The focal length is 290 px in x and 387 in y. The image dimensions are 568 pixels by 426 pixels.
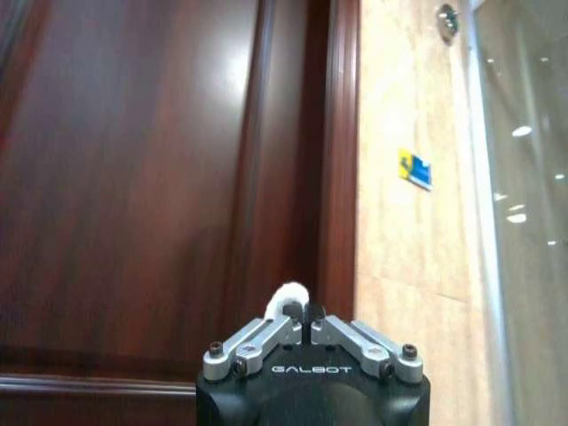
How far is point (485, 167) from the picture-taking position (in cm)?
87.5

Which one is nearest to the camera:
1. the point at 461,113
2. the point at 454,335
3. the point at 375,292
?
the point at 375,292

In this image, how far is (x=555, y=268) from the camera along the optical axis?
2.312 ft

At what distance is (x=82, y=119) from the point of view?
489mm

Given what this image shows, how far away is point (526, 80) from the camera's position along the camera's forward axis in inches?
34.35

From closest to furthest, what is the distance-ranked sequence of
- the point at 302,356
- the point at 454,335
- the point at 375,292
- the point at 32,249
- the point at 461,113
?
1. the point at 302,356
2. the point at 32,249
3. the point at 375,292
4. the point at 454,335
5. the point at 461,113

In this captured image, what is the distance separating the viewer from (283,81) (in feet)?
2.249

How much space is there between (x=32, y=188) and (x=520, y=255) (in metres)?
1.073

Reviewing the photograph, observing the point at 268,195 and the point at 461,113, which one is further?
the point at 461,113

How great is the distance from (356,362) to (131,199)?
48.2 cm

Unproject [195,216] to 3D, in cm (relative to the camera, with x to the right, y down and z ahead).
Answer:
(-17.1, -0.2, 54.3)

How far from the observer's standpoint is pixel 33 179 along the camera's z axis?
44.5cm

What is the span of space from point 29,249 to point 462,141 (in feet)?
3.487

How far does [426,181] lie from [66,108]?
2.594 feet

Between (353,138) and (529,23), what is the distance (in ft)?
2.575

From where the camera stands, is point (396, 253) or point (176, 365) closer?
point (176, 365)

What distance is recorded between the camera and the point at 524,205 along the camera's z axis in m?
0.790

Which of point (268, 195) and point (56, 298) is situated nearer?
point (56, 298)

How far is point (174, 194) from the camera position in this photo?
533 millimetres

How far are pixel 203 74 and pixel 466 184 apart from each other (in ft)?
2.544

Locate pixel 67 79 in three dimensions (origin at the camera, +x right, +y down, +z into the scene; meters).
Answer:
(-0.374, -0.177, 0.490)

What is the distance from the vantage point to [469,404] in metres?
0.702

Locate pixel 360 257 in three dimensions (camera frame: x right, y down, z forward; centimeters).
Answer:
(15.3, 6.3, 59.8)
